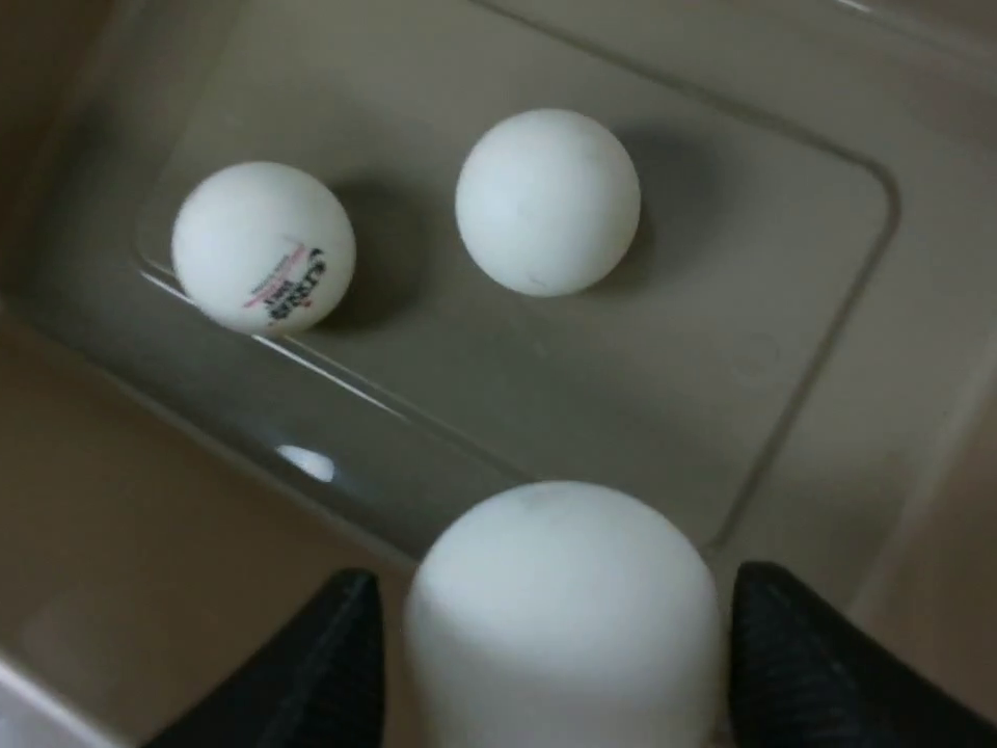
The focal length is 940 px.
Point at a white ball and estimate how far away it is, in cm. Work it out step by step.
Location: (263, 230)
Edge pixels: (172, 248), (354, 248)
Apparent size = 354 - 172 = 182 px
True size ≈ 4.1 cm
Depth = focal length · true size / apparent size = 940 · 4.1 / 182 = 21.2 cm
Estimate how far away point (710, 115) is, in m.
0.22
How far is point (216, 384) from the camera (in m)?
0.24
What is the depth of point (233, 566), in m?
0.19
